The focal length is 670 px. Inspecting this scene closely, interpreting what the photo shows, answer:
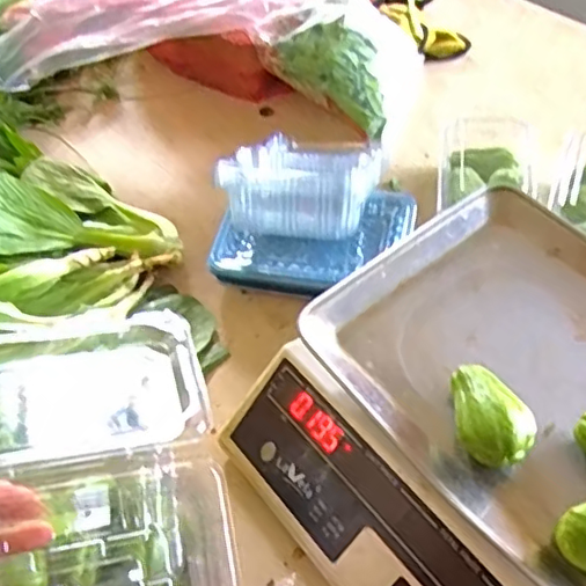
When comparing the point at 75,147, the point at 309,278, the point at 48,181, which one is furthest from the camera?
the point at 75,147

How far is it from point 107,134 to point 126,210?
212mm

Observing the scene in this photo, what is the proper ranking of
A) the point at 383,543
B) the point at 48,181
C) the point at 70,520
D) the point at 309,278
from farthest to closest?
the point at 48,181, the point at 309,278, the point at 383,543, the point at 70,520

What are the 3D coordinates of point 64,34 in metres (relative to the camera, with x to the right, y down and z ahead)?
(-0.268, -0.303, 0.807)

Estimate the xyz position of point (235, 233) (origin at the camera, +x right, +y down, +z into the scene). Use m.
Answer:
(-0.057, -0.060, 0.679)

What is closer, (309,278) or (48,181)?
(309,278)

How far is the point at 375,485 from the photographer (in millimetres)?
472

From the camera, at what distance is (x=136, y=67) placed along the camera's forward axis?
938 millimetres

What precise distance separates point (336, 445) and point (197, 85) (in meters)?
0.576

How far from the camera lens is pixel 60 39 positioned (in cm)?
81.1

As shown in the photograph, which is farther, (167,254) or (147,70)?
(147,70)

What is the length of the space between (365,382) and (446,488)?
0.094 m

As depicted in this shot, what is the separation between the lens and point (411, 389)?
19.15 inches

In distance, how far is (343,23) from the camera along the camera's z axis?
0.753m

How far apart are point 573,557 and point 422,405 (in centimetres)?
14.3

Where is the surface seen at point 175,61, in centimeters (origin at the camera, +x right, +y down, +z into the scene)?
(-15.7, -30.8, 91.3)

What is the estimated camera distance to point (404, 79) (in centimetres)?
83.1

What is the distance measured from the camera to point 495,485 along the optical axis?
1.447ft

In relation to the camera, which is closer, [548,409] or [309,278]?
[548,409]

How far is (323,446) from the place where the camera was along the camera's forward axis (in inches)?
19.89

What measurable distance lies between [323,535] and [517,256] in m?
0.272

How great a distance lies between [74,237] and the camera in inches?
25.81

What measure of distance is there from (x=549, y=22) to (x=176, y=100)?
52.3cm
